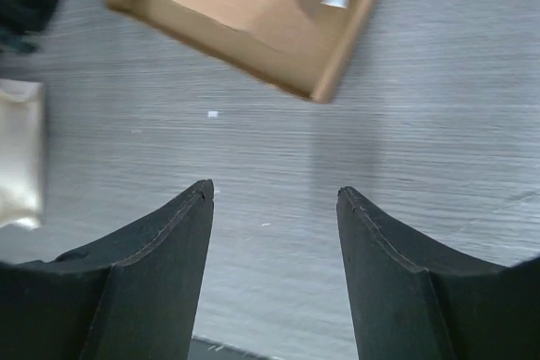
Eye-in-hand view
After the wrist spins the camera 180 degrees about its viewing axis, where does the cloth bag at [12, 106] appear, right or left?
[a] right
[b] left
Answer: [a]
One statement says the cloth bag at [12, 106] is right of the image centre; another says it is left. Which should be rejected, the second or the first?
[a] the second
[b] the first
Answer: [b]
